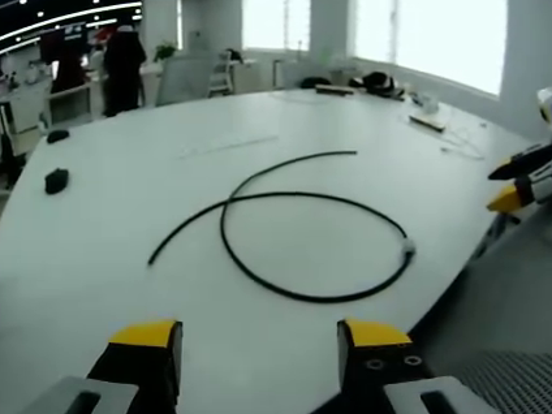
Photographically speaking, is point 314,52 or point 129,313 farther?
point 314,52

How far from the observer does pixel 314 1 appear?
2454mm

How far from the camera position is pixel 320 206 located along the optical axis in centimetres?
47.4

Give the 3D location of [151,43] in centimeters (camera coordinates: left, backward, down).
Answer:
(222.2, -402.3, -297.3)

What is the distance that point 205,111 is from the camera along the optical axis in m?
0.994

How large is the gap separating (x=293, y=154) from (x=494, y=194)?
542 mm

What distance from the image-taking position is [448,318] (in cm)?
27.0

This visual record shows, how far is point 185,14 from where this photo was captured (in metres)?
4.538

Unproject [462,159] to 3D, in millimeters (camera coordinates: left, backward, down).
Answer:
(-600, -730, -145)

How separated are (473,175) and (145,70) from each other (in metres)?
3.151

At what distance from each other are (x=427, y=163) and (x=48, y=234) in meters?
0.881

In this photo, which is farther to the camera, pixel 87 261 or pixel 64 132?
pixel 64 132

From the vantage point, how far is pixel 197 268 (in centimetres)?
33.8

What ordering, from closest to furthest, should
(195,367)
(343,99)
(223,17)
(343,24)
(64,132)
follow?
1. (195,367)
2. (64,132)
3. (343,99)
4. (343,24)
5. (223,17)

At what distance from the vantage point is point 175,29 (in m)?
4.113

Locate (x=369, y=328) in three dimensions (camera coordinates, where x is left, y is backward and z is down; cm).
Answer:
(-3.9, -10.2, 5.0)

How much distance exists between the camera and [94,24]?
4.018 meters

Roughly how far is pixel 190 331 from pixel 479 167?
0.884 metres

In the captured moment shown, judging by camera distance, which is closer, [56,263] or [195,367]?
[195,367]

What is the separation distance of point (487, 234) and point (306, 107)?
34.14 inches

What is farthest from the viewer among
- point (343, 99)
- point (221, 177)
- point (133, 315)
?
point (343, 99)

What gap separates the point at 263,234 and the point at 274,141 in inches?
15.48

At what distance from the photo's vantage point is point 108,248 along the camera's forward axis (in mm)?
352
